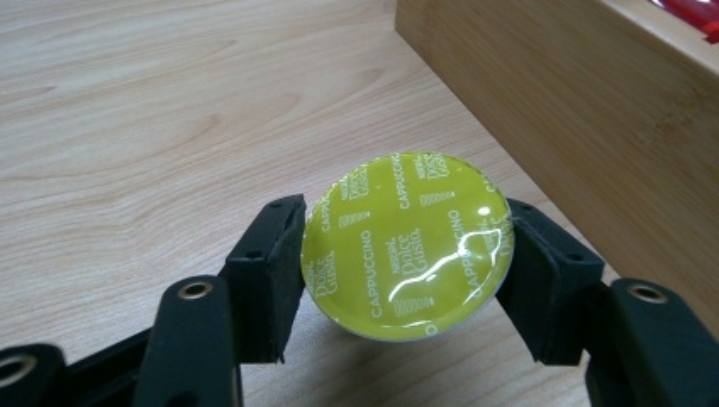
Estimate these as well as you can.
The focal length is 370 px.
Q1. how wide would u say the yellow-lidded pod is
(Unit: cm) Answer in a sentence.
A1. Side to side, the width of the yellow-lidded pod is about 4.5 cm.

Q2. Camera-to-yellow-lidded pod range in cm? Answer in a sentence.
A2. The z-distance from the camera to the yellow-lidded pod is 7.6 cm.

